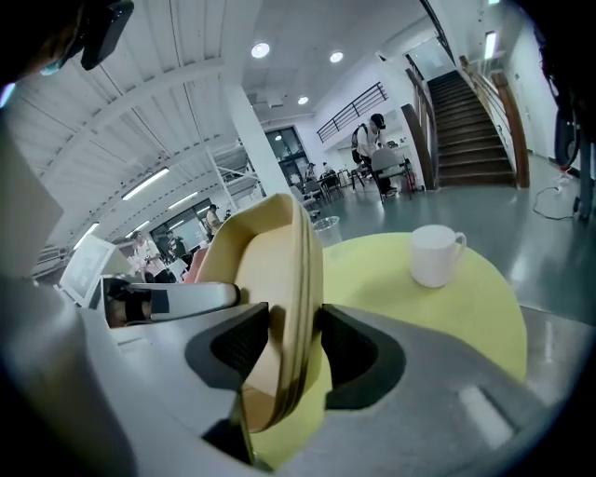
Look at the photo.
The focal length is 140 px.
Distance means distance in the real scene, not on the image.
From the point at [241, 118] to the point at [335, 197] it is 11.1 feet.
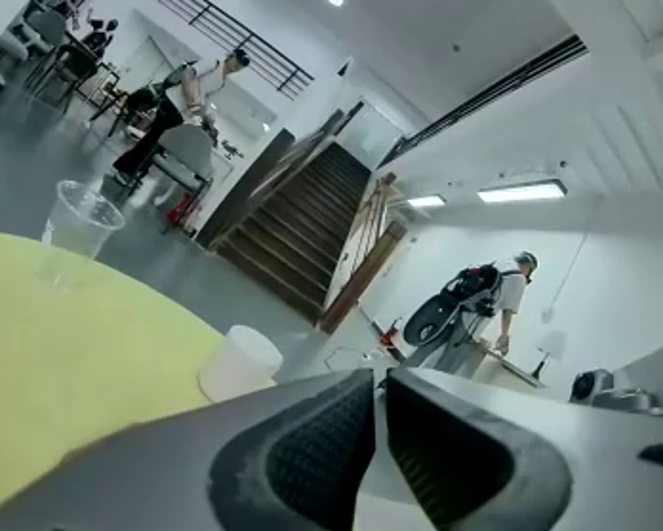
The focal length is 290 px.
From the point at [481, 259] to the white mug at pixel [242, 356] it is 11.3 feet.
